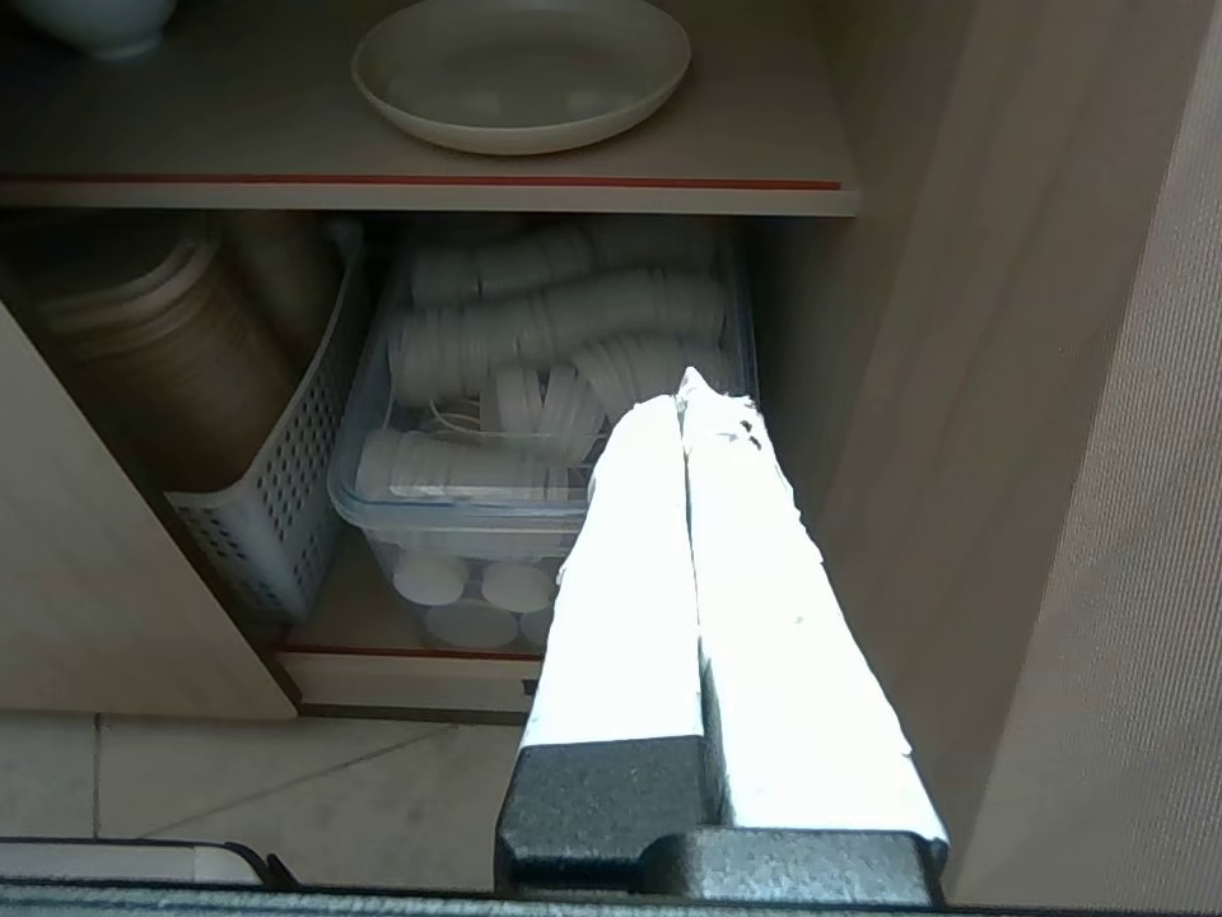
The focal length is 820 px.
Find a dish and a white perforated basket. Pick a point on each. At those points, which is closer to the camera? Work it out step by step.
Dish: pixel (505, 78), depth: about 52.3 cm
White perforated basket: pixel (262, 524), depth: about 61.8 cm
Compare the depths: 52.3 < 61.8
Answer: dish
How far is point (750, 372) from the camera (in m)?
0.633
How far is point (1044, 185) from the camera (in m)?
0.231
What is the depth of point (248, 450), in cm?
60.6
